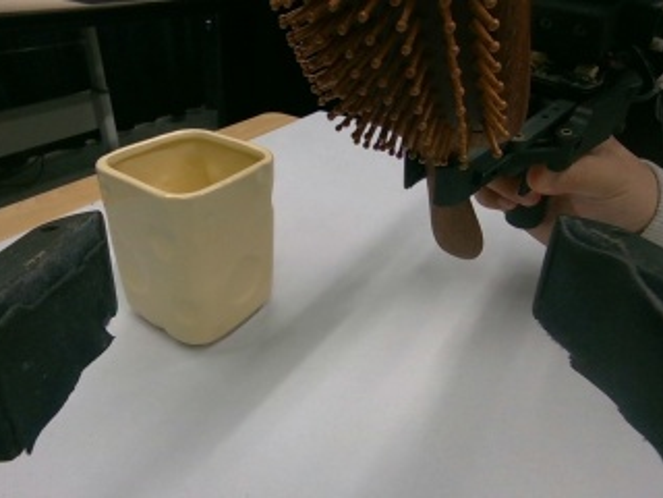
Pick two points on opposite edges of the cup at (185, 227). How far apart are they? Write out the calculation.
Physical size ≈ 13.9 cm
Endpoints: (185, 129), (185, 343)
Size in the image = 343 - 129 = 214 px
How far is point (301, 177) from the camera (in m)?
0.503
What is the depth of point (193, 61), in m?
2.384
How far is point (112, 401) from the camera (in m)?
0.252
